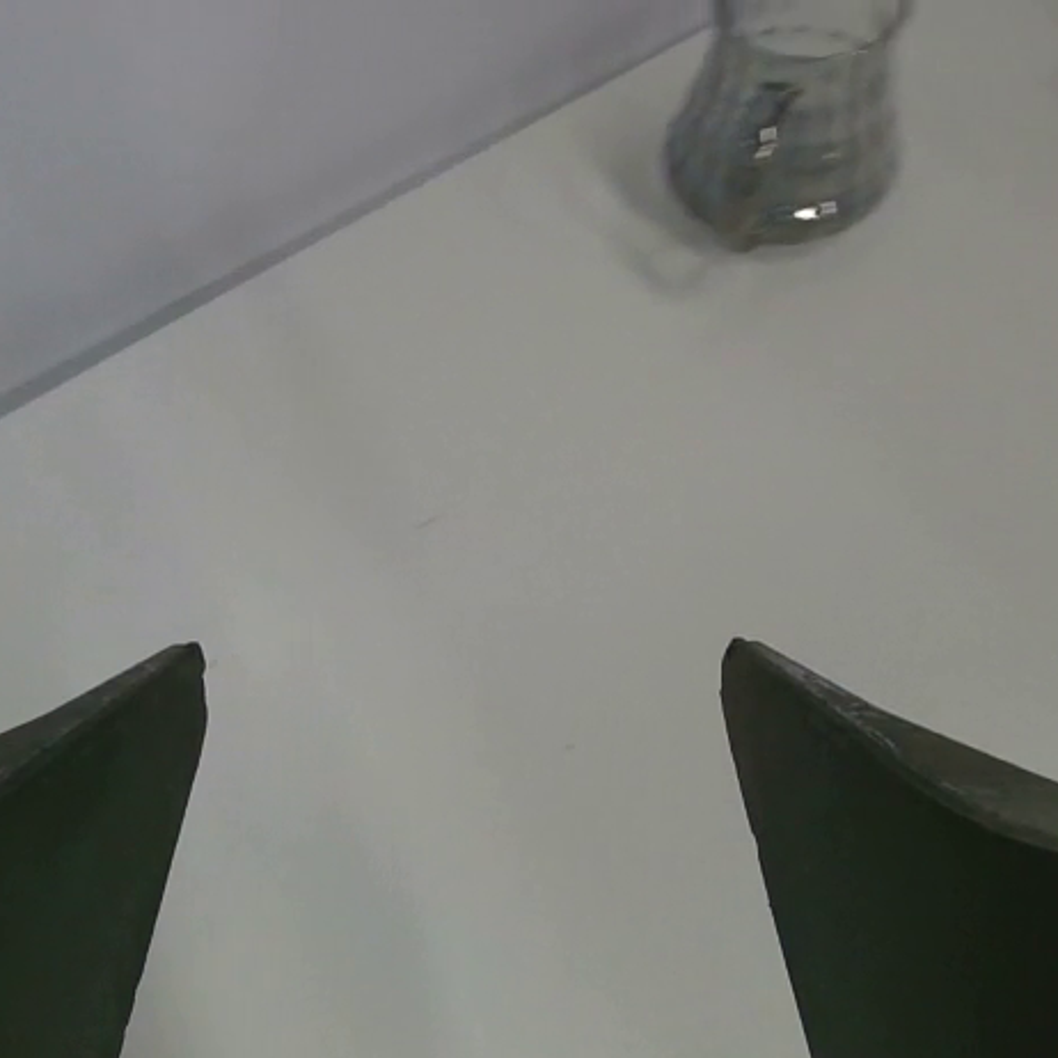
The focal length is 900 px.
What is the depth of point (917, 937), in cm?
8.5
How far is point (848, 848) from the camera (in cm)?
10.1
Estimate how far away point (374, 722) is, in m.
0.350
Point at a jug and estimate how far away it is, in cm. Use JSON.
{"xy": [782, 138], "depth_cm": 39.0}
